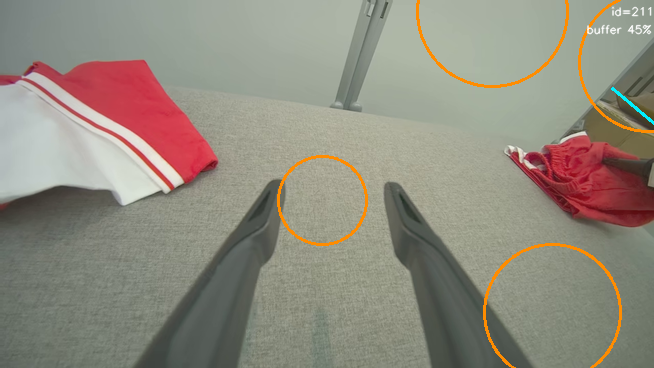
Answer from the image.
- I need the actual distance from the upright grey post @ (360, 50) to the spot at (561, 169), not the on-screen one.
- Straight line: 48.9 cm.
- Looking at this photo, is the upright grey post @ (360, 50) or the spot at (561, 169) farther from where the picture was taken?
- The upright grey post @ (360, 50) lies farther out.
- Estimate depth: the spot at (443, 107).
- Looks like 79.9 cm.
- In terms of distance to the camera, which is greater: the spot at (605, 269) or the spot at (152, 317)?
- The spot at (605, 269).
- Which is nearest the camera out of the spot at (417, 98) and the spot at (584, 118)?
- Should be the spot at (417, 98).
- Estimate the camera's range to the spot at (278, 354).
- Around 13.5 cm.
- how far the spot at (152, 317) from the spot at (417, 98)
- About 81.5 cm, straight-line.
